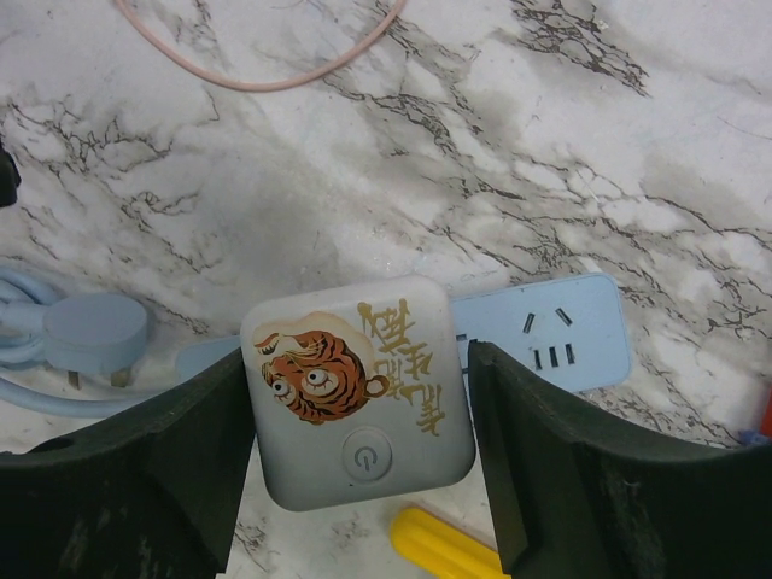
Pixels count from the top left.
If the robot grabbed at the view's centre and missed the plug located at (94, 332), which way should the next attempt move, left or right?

left

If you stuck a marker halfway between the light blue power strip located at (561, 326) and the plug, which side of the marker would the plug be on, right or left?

left

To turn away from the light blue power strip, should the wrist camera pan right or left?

left

